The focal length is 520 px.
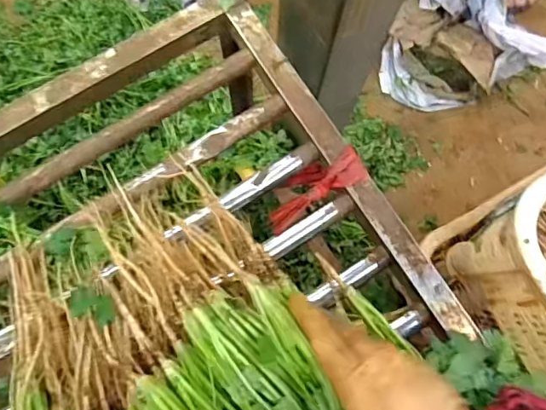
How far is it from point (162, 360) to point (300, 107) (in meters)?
0.254

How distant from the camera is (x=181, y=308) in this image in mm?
369

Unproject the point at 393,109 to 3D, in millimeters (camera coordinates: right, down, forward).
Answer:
(322, -261, 1388)

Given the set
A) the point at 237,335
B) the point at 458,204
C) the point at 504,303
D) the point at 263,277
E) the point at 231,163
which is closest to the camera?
the point at 237,335

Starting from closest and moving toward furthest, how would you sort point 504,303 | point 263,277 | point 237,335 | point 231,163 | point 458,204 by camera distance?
point 237,335 → point 263,277 → point 504,303 → point 231,163 → point 458,204

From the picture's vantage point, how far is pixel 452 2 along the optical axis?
1302 millimetres

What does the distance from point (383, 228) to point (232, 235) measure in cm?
14.4

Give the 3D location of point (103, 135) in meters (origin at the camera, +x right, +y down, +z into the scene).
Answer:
(-0.163, -0.068, 0.495)

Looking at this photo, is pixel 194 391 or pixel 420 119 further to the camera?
pixel 420 119

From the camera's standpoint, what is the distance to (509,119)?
4.668 ft

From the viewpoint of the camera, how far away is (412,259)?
472 mm

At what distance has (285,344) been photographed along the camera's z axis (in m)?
0.361

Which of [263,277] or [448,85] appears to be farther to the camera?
[448,85]

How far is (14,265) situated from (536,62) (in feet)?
4.040

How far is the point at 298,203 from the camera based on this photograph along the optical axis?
1.591ft

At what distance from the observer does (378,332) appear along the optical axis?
44.4 cm

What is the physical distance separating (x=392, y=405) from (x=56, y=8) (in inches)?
56.18

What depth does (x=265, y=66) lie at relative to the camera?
50.4cm

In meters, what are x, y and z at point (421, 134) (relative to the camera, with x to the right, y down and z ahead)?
(0.396, -0.194, 1.390)

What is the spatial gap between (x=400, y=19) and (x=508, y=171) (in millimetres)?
494

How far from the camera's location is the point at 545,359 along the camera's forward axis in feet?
2.309

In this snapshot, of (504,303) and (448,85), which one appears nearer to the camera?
(504,303)

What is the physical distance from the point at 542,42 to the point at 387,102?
39.0 centimetres
